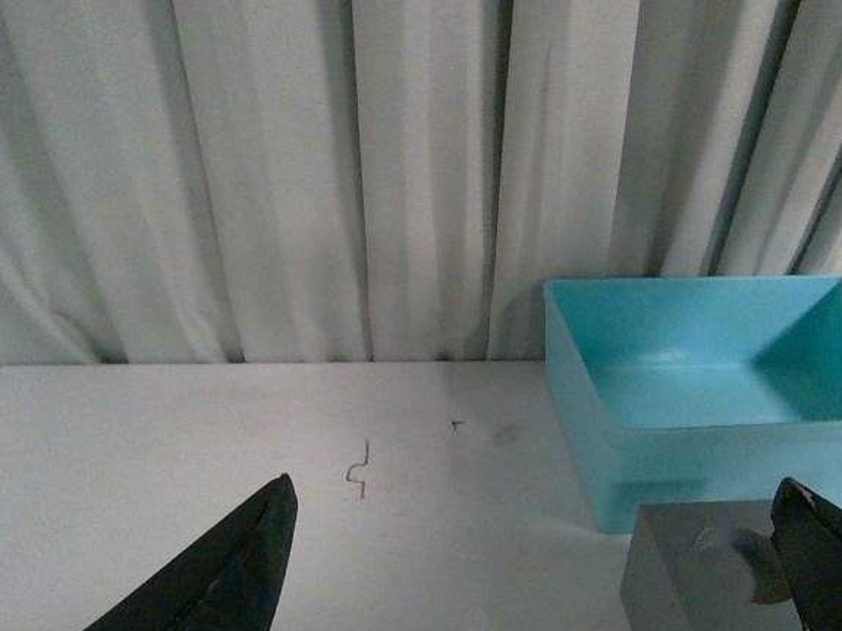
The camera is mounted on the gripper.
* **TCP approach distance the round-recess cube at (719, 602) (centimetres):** 11.0
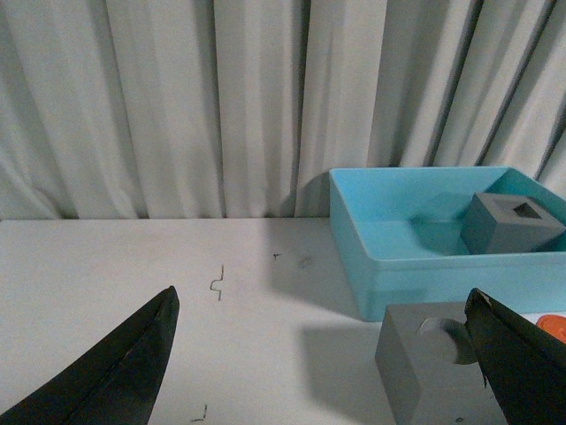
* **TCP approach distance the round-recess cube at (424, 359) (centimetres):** 11.3
